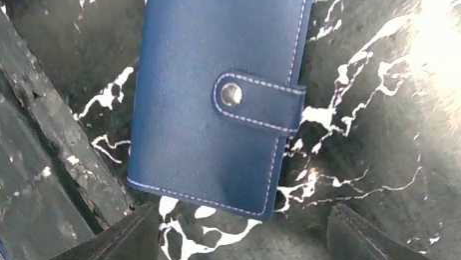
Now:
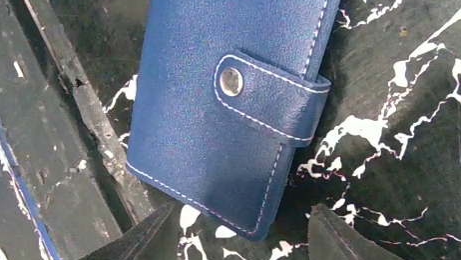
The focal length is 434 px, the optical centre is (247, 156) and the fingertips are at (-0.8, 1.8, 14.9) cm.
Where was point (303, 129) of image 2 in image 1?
[293, 122]
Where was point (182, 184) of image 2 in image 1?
[185, 184]
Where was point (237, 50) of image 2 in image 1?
[233, 69]
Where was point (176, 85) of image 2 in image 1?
[177, 102]
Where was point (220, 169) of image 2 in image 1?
[223, 166]
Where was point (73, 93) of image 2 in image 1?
[29, 105]
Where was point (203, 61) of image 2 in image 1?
[202, 80]
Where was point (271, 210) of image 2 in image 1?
[272, 192]
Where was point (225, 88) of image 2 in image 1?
[225, 100]
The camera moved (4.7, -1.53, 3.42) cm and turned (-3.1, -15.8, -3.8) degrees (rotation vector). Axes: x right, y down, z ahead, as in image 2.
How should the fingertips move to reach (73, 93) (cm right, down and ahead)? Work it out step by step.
Match in image 1: (29, 105)
Lens distortion: small
Corrected for the turn = (29, 105) rotated by (3.1, 15.8, 3.8) degrees = (167, 77)
Shift in x = 167 - 73 = 94 px
Pixels from centre = 167 - 247 = -80 px
Depth = (focal length * move right - pixels from centre * move ahead) / shift = (434 * 4.7 - (-80) * 3.42) / 94 = (2039.8 - (-273.6)) / 94 = 2313.4 / 94 = 24.6 cm
Right of the camera = (x - centre x) * depth / focal length = (73 - 247) * 24.6 / 434 = -9.9 cm
Down from the camera = (y - centre y) * depth / focal length = (93 - 156) * 24.6 / 434 = -3.6 cm
Offset = (right, down, depth) - fingertips = (-9.9, -3.6, 24.6) - (-0.8, 1.8, 14.9) = (-9.1, -5.4, 9.7) cm
Is that point where the fingertips would close? no
